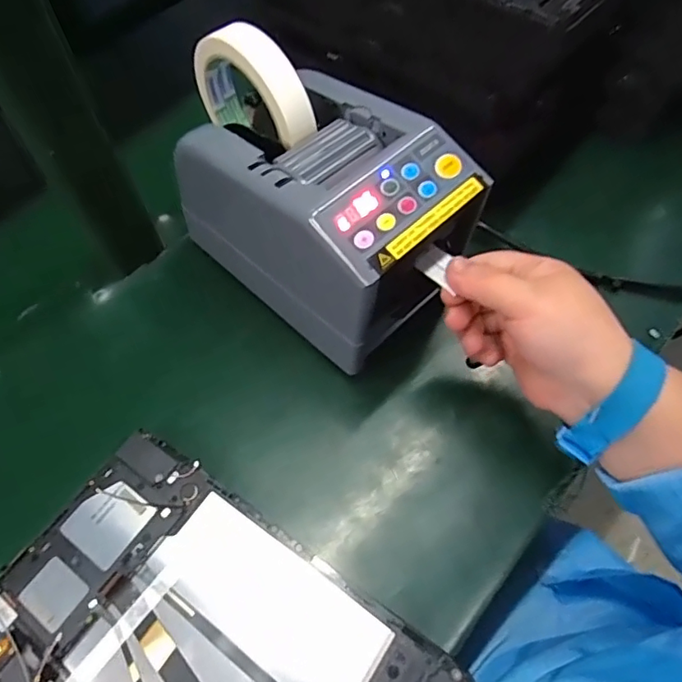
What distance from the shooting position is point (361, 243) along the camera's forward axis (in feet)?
0.915

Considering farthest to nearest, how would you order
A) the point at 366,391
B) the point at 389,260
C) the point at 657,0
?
the point at 657,0, the point at 366,391, the point at 389,260

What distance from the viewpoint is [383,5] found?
1.267 feet

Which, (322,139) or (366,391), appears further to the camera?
(366,391)

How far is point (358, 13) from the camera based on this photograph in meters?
0.401

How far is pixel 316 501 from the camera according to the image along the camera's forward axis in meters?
0.343

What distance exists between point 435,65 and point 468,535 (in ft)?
1.045

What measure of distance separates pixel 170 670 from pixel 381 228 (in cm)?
25.5

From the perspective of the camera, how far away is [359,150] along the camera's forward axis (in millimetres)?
321

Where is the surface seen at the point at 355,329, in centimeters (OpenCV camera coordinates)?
(0.9, -0.7, 32.2)

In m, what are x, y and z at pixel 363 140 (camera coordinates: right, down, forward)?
(0.014, -0.122, 0.326)

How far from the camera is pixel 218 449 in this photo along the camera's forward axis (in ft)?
1.185

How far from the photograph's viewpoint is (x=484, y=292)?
0.949ft

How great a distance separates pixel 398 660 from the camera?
26.9cm

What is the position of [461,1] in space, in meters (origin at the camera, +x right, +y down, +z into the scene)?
(0.078, -0.220, 0.347)

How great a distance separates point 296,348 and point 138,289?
143 millimetres

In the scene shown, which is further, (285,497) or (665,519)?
(285,497)

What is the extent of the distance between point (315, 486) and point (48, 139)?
0.273m

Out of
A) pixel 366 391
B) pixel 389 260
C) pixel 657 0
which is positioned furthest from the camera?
pixel 657 0

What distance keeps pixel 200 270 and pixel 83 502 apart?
195 mm

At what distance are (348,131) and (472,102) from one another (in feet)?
0.363

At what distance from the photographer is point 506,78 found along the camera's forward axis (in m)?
0.366

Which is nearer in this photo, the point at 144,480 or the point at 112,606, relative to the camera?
the point at 112,606
